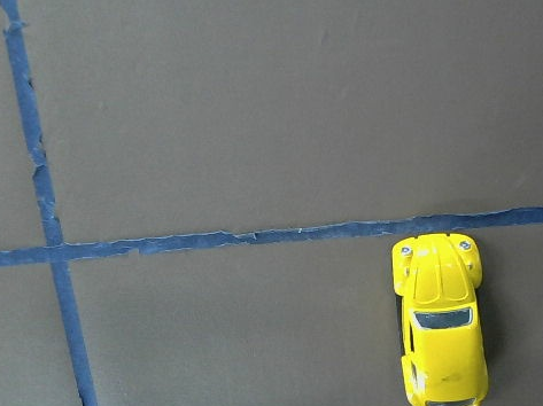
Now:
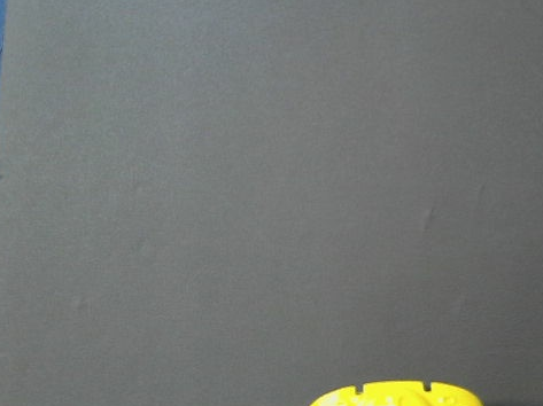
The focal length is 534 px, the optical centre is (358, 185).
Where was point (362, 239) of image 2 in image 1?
[281, 51]
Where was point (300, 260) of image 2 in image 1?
[241, 68]
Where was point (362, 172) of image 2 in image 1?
[277, 4]
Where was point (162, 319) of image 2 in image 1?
[158, 111]
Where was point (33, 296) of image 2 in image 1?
[71, 102]
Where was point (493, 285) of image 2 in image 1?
[367, 76]
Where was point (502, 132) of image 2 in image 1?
out of view
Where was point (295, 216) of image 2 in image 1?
[235, 38]
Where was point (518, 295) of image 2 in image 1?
[383, 82]
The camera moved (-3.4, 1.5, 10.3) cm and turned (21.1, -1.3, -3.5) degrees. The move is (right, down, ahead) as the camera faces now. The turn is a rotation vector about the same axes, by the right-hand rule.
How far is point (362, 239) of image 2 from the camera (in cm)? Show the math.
In image 1: (281, 51)
Lens distortion: small
Corrected for the turn = (281, 51) rotated by (-21.1, 1.3, 3.5) degrees = (297, 247)
Shift in x = 297 - 362 = -65 px
Pixels from centre = 297 - 358 = -61 px
Depth = (focal length * move right - pixels from centre * move ahead) / shift = (534 * (-3.4) - (-61) * 10.3) / (-65) = (-1815.6 - (-628.3)) / (-65) = -1187.3 / (-65) = 18.3 cm
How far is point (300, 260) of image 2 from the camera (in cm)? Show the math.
In image 1: (241, 68)
Lens distortion: small
Corrected for the turn = (241, 68) rotated by (-21.1, 1.3, 3.5) degrees = (257, 261)
Shift in x = 257 - 300 = -43 px
Pixels from centre = 257 - 358 = -101 px
Depth = (focal length * move right - pixels from centre * move ahead) / shift = (534 * (-3.4) - (-101) * 10.3) / (-43) = (-1815.6 - (-1040.3)) / (-43) = -775.3 / (-43) = 18.0 cm
